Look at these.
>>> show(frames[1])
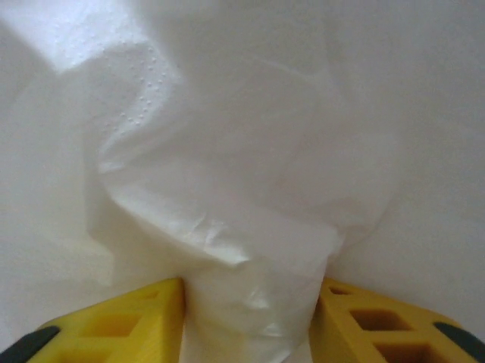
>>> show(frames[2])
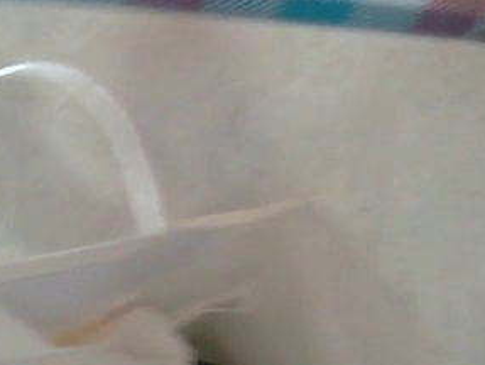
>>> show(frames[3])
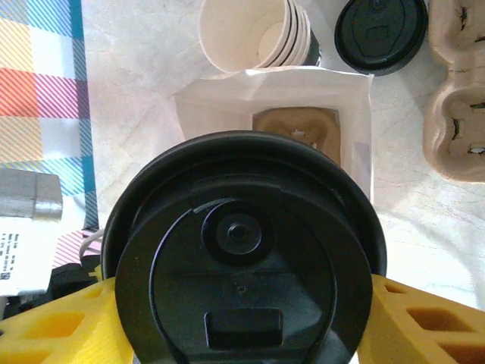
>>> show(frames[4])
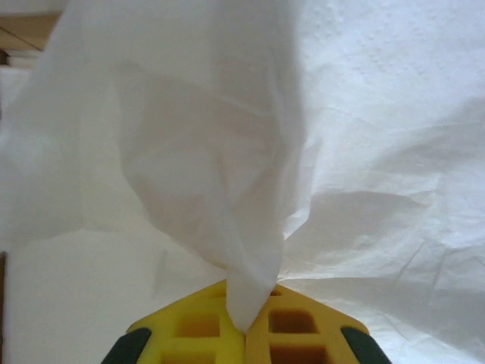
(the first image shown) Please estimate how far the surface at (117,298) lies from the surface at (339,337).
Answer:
approx. 5.4 centimetres
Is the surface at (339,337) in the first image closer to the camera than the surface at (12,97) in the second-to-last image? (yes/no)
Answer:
yes
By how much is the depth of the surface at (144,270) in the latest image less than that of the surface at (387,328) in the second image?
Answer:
11.9 centimetres
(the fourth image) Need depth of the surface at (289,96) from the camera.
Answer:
approx. 12.1 centimetres
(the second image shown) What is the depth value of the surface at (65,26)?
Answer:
approx. 62.2 centimetres
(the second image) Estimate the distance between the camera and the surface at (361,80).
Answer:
approx. 70.3 centimetres
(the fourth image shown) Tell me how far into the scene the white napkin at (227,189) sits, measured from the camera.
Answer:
approx. 12.7 centimetres
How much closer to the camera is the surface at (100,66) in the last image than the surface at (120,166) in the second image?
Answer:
43.1 centimetres
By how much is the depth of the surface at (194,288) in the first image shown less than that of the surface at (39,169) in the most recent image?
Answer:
5.5 centimetres
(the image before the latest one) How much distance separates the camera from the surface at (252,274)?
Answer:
approx. 7.6 centimetres
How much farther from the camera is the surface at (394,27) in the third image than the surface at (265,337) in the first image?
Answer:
22.0 centimetres
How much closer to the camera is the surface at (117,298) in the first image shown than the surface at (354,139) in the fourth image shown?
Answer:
5.3 centimetres
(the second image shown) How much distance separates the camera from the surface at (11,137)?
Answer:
approx. 54.0 centimetres
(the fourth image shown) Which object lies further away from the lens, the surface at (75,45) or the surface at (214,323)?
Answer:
the surface at (75,45)
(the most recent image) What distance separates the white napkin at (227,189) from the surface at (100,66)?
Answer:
approx. 7.7 centimetres
